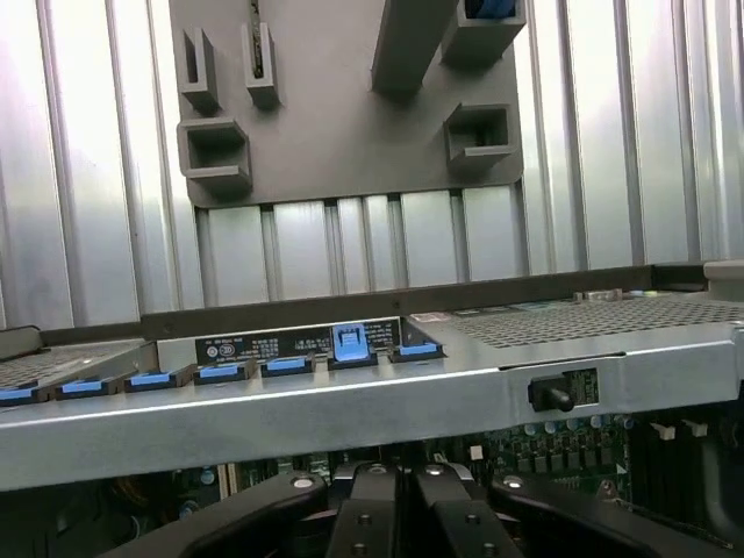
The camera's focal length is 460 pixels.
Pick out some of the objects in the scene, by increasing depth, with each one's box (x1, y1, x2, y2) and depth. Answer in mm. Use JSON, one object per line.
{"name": "metal server chassis", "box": [0, 267, 744, 491], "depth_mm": 122}
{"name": "black plastic knob", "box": [528, 375, 575, 412], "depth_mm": 123}
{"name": "blue latch", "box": [62, 380, 103, 394], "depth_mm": 135}
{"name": "blue latch", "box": [129, 372, 171, 386], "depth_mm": 137}
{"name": "blue latch", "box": [199, 365, 239, 379], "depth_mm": 139}
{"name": "blue latch", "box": [266, 357, 307, 372], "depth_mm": 140}
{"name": "blue latch", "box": [400, 343, 441, 357], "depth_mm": 142}
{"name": "blue latch", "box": [332, 323, 370, 363], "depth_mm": 154}
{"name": "gray plastic tool holder", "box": [372, 0, 458, 95], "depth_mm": 219}
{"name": "gray plastic tool holder", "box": [177, 28, 220, 115], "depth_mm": 262}
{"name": "gray plastic tool holder", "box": [241, 12, 280, 110], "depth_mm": 265}
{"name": "gray plastic tool holder", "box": [178, 117, 252, 207], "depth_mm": 269}
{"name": "gray plastic tool holder", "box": [441, 0, 527, 70], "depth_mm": 270}
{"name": "green circuit board", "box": [427, 416, 632, 501], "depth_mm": 273}
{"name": "gray plastic tool holder", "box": [443, 103, 517, 176], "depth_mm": 282}

